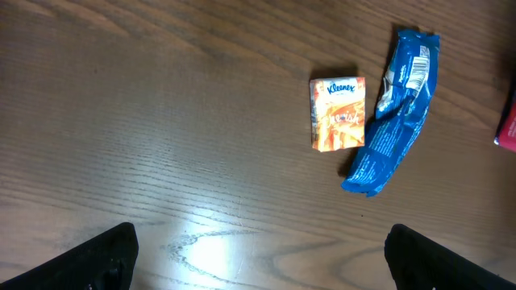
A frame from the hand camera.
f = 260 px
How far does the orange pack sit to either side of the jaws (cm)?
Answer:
The horizontal offset in the image from the tool tip to the orange pack is 7.7 centimeters to the right.
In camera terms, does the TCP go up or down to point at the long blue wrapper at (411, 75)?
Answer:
To point right at the long blue wrapper, the image-frame shift for the gripper is up.
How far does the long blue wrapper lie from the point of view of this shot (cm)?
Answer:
Along the camera's viewing axis, the long blue wrapper is 26.8 centimeters out.
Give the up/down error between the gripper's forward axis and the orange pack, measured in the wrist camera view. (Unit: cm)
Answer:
In end-effector coordinates, the vertical delta from the gripper's pointing axis to the orange pack is 0.4 centimeters up.
